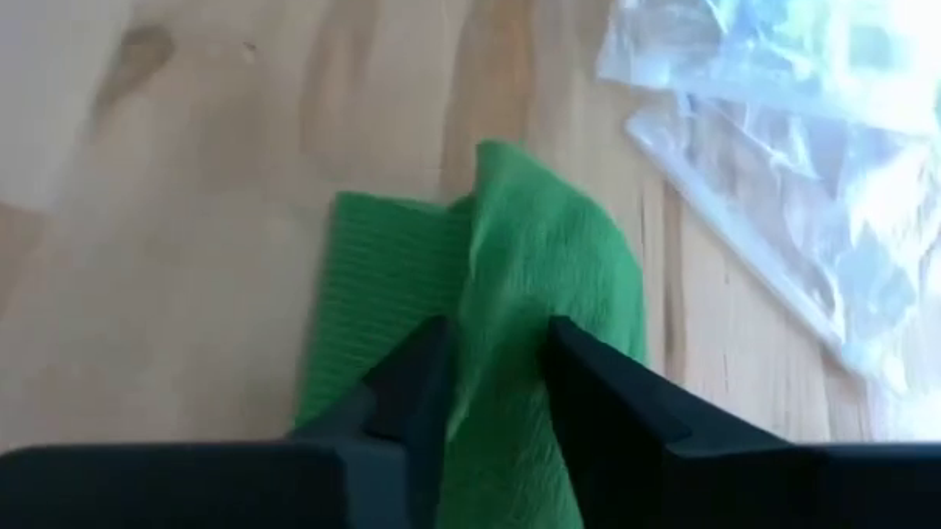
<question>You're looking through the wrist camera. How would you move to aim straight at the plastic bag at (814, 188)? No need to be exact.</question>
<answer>15 centimetres right; 0 centimetres up.</answer>
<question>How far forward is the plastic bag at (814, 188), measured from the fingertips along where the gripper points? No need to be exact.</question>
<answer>12 centimetres.</answer>
